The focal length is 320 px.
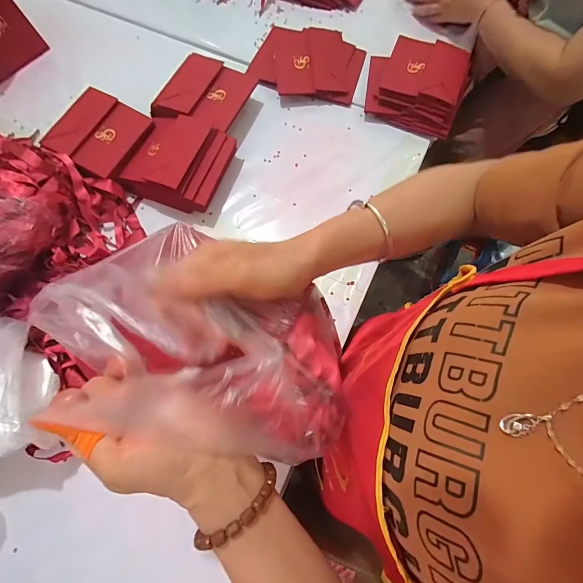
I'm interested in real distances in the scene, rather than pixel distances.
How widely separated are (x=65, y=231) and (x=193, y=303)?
487 mm

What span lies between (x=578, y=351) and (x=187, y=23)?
0.969 meters

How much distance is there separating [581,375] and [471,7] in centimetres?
80.6

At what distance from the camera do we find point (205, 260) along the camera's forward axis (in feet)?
0.702

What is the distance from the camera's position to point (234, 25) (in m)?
0.722

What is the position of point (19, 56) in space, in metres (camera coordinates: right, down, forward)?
(-0.556, -0.481, 0.663)

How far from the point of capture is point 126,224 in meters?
0.578

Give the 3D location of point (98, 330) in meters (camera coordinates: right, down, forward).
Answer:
(-0.122, 0.025, 0.205)

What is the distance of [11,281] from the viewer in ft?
1.732

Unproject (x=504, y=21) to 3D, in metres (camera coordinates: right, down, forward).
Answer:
(0.380, -0.482, 0.580)

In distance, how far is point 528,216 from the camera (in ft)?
0.804

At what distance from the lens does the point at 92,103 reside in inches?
22.73

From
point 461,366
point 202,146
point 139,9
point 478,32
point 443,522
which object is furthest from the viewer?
point 139,9

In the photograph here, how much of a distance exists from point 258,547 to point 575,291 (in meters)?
0.230

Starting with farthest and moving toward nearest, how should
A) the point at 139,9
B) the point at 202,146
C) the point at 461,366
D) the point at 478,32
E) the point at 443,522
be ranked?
the point at 139,9
the point at 478,32
the point at 202,146
the point at 461,366
the point at 443,522

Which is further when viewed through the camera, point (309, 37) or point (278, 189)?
point (309, 37)

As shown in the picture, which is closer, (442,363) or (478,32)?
(442,363)

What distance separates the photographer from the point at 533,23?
0.560 metres

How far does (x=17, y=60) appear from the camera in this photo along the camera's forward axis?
0.665 metres

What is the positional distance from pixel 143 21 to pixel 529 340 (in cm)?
103.6

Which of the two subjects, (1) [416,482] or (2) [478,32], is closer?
(1) [416,482]

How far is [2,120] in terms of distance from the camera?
2.139 feet

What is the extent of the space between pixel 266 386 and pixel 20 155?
61.5 centimetres
